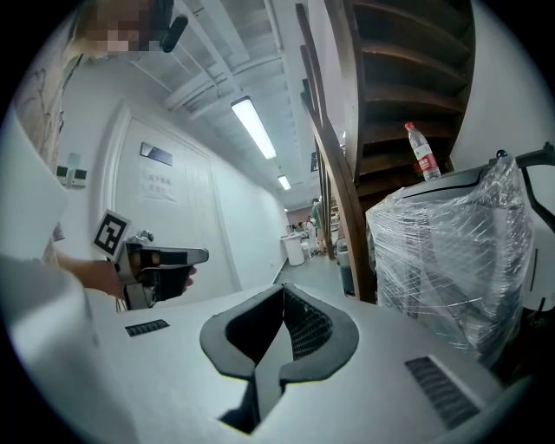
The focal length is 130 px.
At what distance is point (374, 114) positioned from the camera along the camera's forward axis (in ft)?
2.03

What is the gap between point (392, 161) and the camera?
858mm

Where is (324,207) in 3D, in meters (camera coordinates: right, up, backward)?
(0.754, 0.243, -2.263)

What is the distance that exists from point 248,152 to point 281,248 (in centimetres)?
251.2

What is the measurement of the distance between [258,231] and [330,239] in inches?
66.15

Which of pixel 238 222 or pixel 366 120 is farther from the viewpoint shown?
pixel 238 222

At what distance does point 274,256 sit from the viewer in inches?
112.13

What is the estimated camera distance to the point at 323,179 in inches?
68.23

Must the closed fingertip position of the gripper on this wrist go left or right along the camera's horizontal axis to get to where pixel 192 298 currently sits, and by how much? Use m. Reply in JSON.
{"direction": "left", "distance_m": 0.643}

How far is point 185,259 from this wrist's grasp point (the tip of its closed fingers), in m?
0.15

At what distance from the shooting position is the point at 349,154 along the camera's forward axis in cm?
88.3

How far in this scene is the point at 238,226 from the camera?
170.9 cm

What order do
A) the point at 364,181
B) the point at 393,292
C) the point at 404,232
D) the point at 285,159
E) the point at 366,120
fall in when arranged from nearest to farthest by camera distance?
the point at 404,232 → the point at 393,292 → the point at 366,120 → the point at 364,181 → the point at 285,159

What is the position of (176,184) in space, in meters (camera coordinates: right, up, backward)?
(-0.856, 0.299, -0.865)

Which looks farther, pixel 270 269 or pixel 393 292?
pixel 270 269

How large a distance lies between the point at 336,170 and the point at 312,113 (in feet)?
2.11

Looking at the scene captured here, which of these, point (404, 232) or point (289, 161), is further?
point (289, 161)

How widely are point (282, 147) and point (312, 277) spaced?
2.65 metres

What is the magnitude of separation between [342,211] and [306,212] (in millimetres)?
3727

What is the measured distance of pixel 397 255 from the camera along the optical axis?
15.61 inches

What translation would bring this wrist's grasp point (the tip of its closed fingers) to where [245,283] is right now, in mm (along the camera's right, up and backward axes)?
(-440, -701, -1368)

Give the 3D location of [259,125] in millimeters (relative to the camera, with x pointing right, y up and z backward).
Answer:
(-266, 1119, -1310)

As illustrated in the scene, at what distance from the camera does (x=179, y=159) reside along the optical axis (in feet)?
3.02

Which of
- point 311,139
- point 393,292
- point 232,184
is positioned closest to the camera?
point 393,292

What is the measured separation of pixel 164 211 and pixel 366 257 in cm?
156.9

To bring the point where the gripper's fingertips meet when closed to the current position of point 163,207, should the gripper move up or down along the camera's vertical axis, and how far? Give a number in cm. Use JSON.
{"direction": "up", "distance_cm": 14.8}

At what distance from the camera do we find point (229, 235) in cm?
143.8
